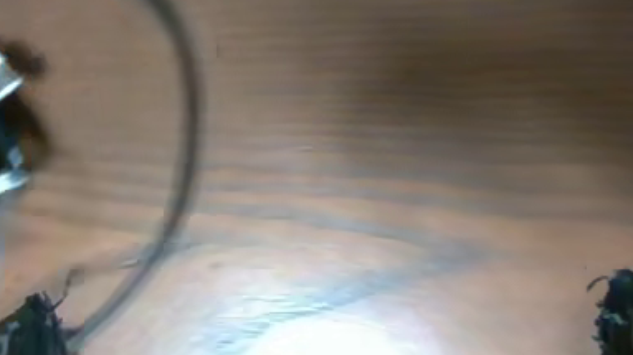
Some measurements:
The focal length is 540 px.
What's the distance from my viewpoint to the spot at (162, 81), in millimeters?

231 mm

Tell me the distance from the camera to the spot at (362, 61). Answer in millimeters.

216 mm

Determine whether the spot at (248, 321) is located at a distance greater than 90 mm from the camera. Reply YES or NO.

YES

